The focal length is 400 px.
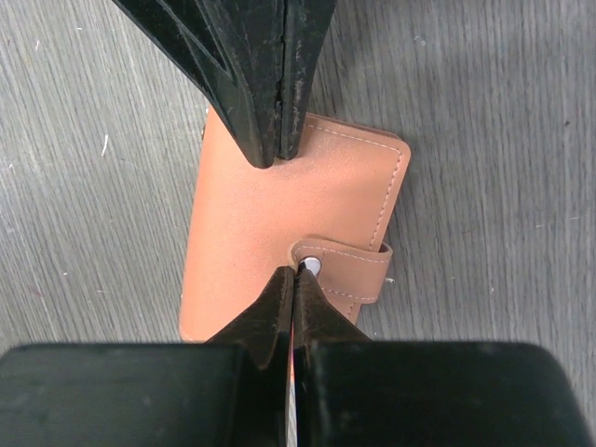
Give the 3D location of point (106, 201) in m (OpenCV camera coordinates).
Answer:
(-0.088, -0.010, 0.185)

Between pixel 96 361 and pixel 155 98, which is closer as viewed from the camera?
pixel 96 361

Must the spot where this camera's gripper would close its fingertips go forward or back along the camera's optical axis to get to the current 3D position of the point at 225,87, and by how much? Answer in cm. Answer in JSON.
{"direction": "back", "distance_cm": 3.2}

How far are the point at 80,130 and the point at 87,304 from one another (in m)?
0.09

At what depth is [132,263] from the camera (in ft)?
0.63

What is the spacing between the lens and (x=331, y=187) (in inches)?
5.67

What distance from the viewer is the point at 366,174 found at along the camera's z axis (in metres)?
0.14

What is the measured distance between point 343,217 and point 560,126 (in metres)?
0.09

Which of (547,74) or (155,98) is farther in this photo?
(155,98)

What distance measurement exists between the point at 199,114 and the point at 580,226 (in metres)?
0.16

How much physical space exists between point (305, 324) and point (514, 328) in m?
0.12

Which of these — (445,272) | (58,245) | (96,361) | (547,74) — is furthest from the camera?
(58,245)

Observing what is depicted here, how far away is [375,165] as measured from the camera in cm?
14.0

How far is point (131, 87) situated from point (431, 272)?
0.15 meters

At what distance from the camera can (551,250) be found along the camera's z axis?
0.513 feet

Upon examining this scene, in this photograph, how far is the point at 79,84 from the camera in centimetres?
17.2

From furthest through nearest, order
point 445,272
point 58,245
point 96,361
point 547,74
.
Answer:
point 58,245, point 445,272, point 547,74, point 96,361

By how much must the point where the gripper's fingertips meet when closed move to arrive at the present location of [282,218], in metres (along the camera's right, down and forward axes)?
(-0.003, -0.022, 0.000)

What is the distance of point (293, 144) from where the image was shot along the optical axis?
5.04 inches

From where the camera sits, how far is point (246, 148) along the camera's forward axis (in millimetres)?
131

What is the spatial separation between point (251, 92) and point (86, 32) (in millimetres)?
111

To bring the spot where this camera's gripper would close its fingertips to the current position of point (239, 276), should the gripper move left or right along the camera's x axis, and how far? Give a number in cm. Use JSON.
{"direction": "left", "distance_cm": 2.0}

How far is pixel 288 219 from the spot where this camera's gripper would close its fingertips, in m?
0.02

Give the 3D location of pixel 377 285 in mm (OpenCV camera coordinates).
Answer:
(30, 23, 152)

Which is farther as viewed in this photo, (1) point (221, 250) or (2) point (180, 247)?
(2) point (180, 247)

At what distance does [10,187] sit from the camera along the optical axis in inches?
7.57

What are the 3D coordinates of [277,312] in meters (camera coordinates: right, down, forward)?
(-0.005, 0.022, 0.099)
